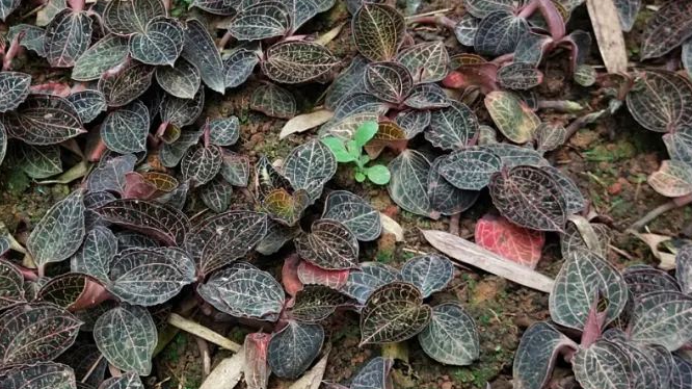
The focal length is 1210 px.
the curled dry leaf @ <487, 261> width, estimated (m): 0.009
camera depth of the curled dry leaf @ <487, 261> (m): 0.527
longest extent of the curled dry leaf @ <487, 261> (m): 0.061
